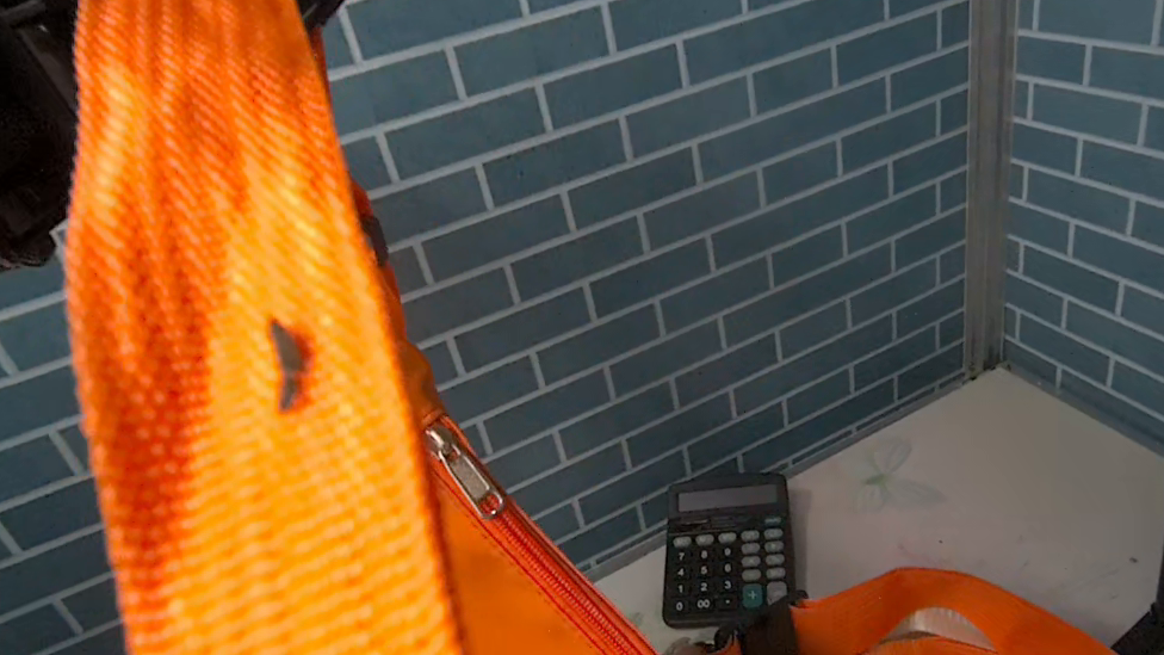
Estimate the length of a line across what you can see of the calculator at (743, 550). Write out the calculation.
Real size: about 11.7 cm
Edge pixels: (667, 550), (793, 550)
Size in pixels = 793 - 667 = 126 px
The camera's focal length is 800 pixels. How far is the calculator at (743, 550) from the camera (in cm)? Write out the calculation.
Depth = focal length * real size / size in pixels = 800 * 11.7 / 126 = 74.3 cm
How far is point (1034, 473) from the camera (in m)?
0.795
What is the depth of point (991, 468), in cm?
81.3
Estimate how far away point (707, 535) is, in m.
0.758
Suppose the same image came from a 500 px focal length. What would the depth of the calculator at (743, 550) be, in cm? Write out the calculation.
Depth = focal length * real size / size in pixels = 500 * 11.7 / 126 = 46.4 cm
